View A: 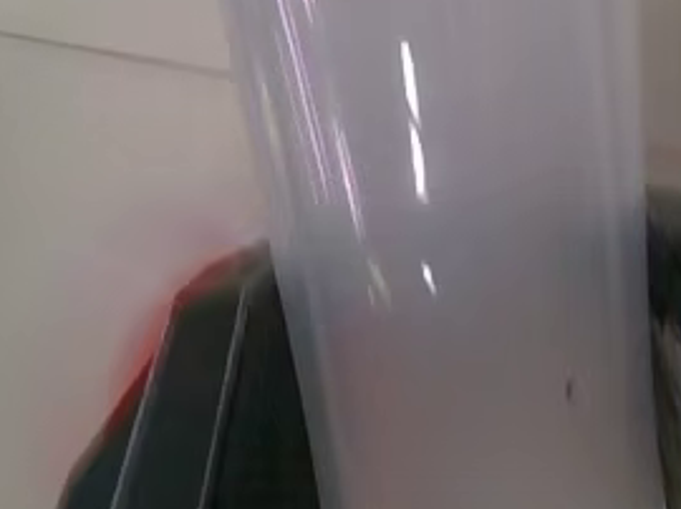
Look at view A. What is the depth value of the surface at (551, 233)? roughly 7.5 centimetres
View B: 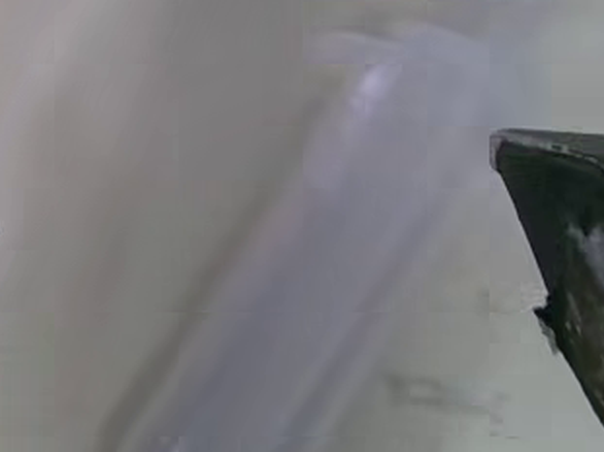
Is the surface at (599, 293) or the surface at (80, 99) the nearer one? the surface at (599, 293)
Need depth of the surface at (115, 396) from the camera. roughly 14.3 centimetres
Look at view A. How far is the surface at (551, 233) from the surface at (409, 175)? roughly 1.2 centimetres
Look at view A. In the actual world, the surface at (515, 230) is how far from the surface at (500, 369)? roughly 1.1 centimetres
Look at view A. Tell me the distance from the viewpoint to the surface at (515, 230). roughly 7.5 centimetres
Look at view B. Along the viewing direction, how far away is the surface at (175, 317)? roughly 14.8 centimetres
